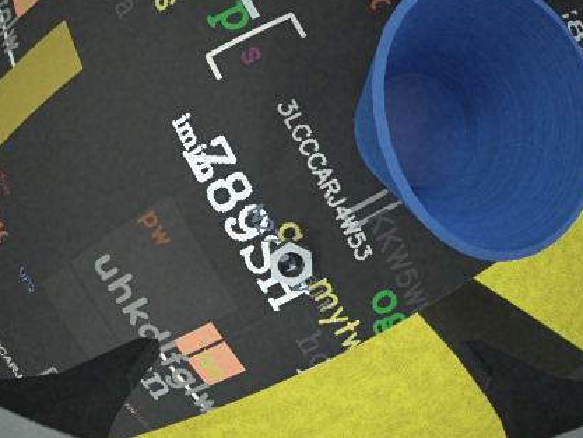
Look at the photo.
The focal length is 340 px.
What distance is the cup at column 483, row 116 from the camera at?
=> Depth: 140 millimeters.
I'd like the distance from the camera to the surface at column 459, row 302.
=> Close to 346 millimeters.
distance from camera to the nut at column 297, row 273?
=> The camera is 162 millimeters from the nut at column 297, row 273.
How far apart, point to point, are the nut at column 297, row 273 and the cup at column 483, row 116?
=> My estimate is 120 millimeters.
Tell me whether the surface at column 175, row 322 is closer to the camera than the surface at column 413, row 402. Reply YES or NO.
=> YES.
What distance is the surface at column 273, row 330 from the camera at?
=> About 173 millimeters.
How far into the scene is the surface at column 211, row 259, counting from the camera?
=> About 165 millimeters from the camera.
